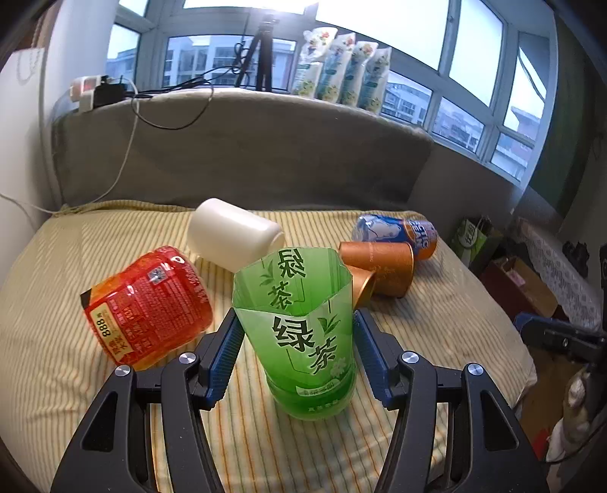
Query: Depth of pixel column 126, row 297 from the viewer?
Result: about 12.7 cm
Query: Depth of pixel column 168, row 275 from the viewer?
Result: about 15.0 cm
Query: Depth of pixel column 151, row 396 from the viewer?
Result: about 6.0 cm
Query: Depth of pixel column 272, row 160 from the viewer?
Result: about 40.1 cm
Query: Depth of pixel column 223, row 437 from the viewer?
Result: about 13.0 cm
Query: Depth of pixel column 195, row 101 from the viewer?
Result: about 29.7 cm
